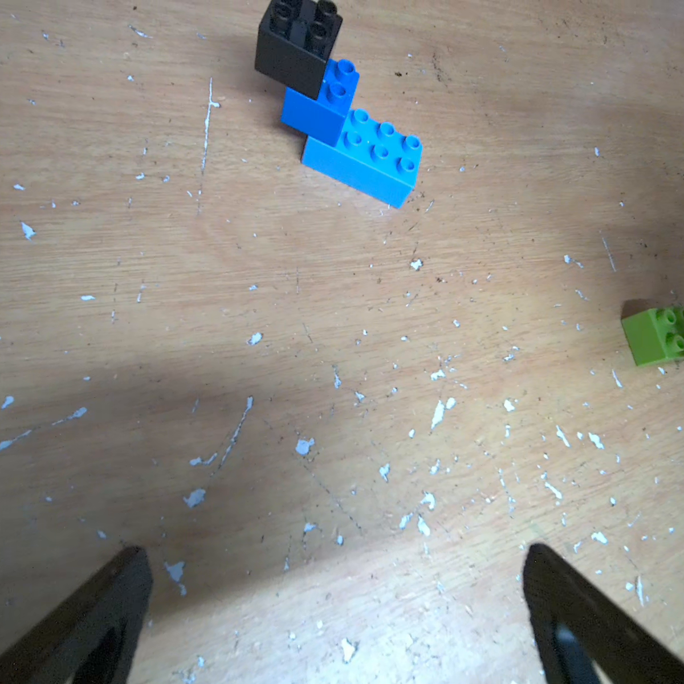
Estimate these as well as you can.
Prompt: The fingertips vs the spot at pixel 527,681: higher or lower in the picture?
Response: higher

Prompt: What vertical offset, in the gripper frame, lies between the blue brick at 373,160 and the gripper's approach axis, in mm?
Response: up by 78 mm

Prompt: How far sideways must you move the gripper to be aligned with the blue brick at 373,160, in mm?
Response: right by 25 mm

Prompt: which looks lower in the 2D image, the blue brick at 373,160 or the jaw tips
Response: the jaw tips

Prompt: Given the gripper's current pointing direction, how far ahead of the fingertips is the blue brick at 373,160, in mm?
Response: 167 mm

